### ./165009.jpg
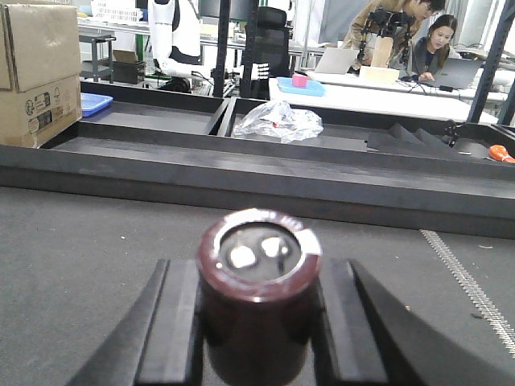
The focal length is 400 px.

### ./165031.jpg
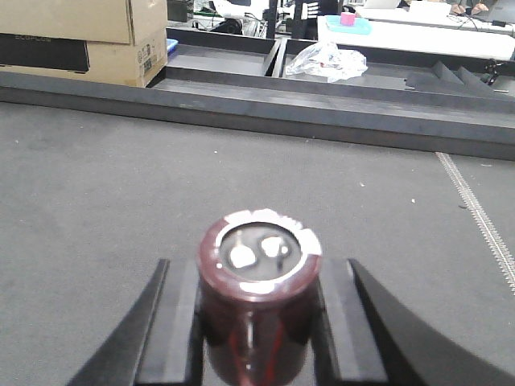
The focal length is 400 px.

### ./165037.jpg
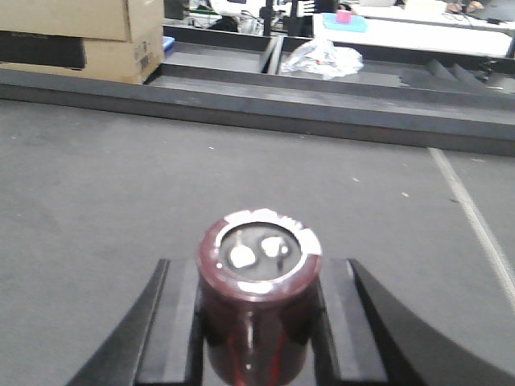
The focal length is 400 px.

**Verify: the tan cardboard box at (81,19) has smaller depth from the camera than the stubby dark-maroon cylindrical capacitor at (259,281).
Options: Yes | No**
No

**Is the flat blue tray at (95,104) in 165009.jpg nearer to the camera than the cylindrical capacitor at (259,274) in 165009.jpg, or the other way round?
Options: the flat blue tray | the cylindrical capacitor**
the cylindrical capacitor

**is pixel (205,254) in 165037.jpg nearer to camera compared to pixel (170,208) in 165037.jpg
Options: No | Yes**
Yes

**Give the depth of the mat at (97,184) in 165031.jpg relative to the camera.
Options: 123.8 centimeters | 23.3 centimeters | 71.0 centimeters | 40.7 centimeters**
71.0 centimeters

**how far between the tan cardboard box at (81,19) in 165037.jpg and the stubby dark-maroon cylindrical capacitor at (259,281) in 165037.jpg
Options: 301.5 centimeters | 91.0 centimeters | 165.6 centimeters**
91.0 centimeters

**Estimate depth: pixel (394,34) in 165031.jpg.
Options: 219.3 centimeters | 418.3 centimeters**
219.3 centimeters

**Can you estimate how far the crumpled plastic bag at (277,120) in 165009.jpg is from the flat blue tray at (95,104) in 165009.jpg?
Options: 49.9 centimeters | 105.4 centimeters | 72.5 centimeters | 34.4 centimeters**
72.5 centimeters

